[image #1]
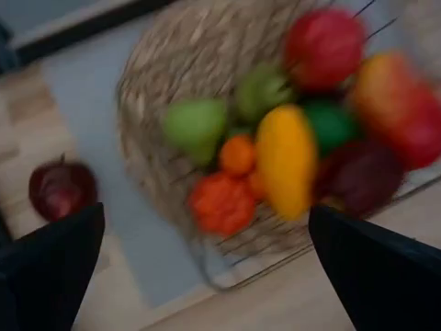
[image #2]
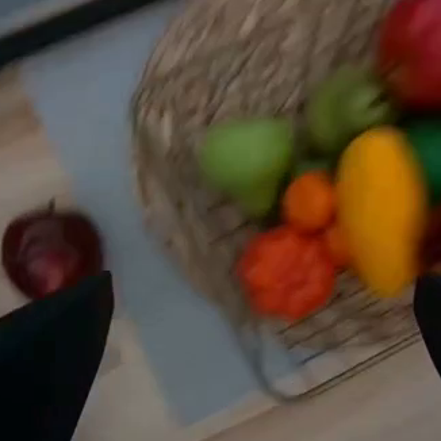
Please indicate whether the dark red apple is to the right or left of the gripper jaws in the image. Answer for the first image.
Left
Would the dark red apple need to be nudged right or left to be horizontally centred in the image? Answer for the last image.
Right
